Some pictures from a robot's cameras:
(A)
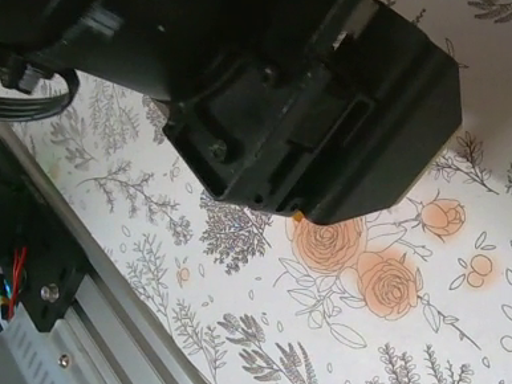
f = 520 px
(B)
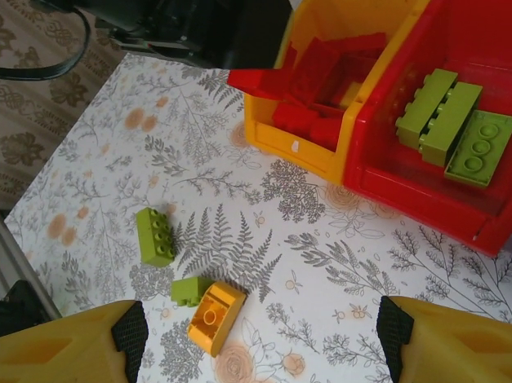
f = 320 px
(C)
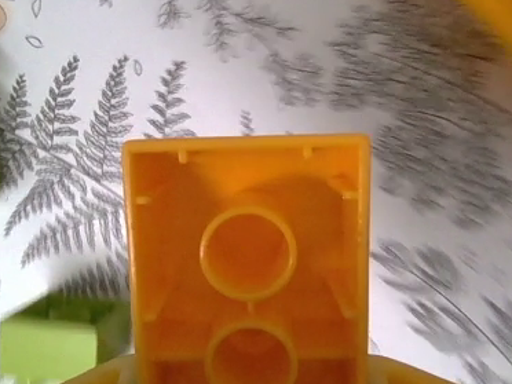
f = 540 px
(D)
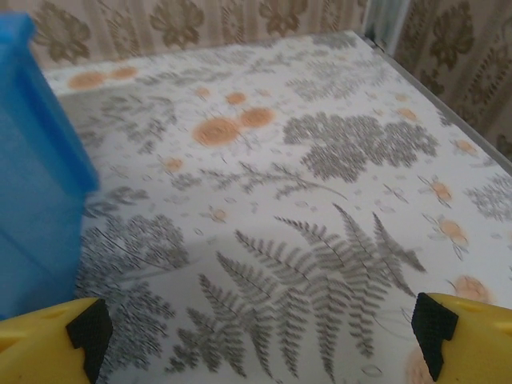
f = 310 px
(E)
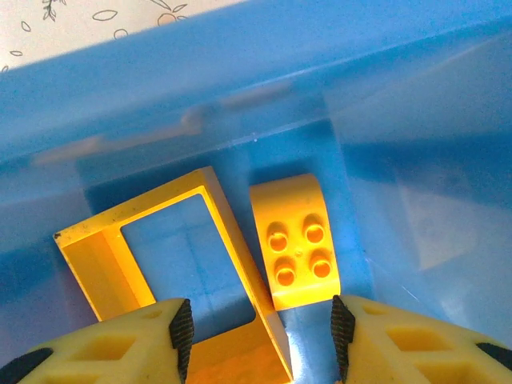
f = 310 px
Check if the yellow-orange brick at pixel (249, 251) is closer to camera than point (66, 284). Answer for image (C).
yes
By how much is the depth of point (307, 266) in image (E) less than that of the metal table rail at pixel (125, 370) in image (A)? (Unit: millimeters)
193
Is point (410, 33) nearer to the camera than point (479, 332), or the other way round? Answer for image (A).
point (410, 33)
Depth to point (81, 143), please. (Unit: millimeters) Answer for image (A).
399
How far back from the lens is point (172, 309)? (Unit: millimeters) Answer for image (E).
79
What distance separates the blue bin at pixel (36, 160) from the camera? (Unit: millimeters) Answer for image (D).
165
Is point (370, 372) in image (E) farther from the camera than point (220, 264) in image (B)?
no
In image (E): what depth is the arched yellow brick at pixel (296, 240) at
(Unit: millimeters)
137
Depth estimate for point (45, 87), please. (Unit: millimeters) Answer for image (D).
177
